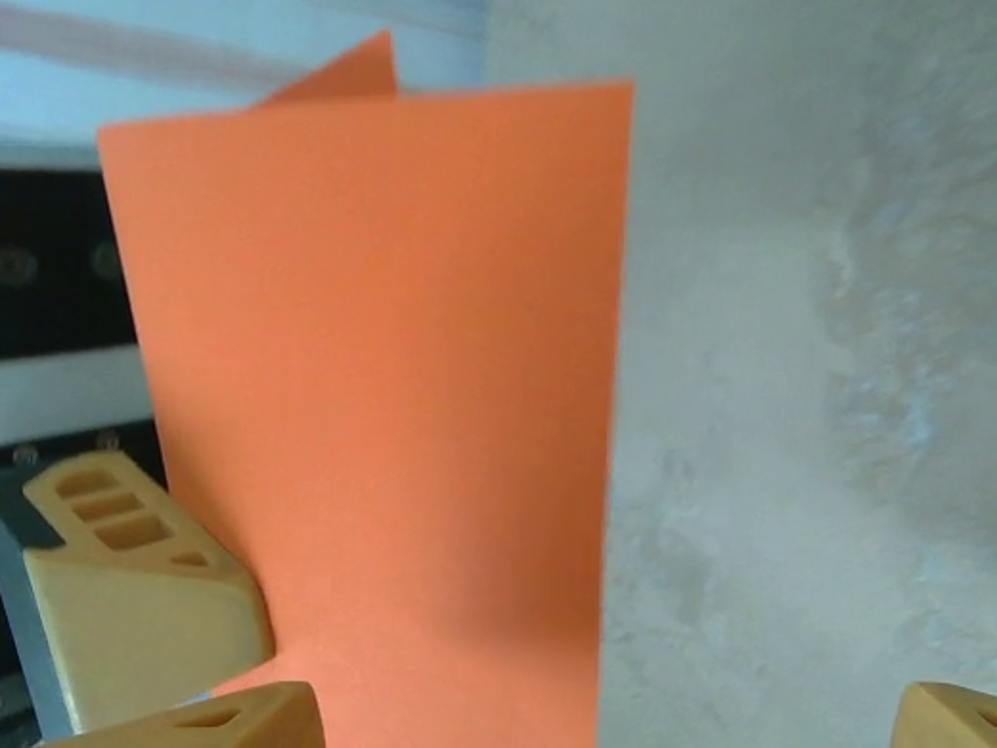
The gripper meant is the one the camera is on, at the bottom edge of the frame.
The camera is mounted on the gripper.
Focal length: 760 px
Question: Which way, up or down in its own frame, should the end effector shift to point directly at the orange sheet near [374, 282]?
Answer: up

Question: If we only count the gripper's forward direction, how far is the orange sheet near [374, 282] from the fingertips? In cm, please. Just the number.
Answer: 2.7

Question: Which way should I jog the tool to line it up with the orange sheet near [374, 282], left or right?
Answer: left

